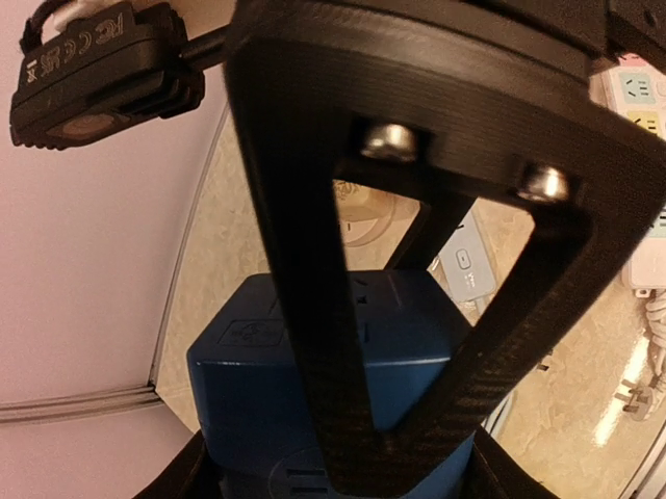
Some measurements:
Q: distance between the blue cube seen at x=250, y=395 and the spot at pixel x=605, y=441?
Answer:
370 millimeters
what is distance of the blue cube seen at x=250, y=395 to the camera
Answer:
67 millimeters
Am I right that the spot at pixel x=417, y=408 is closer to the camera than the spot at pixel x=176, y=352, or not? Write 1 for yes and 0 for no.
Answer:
1
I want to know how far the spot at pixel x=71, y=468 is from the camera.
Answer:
390 millimeters
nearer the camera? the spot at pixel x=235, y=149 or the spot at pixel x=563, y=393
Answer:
the spot at pixel x=563, y=393
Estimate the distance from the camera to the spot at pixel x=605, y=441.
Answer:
253 millimeters
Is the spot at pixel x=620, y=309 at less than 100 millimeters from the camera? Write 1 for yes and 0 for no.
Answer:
0
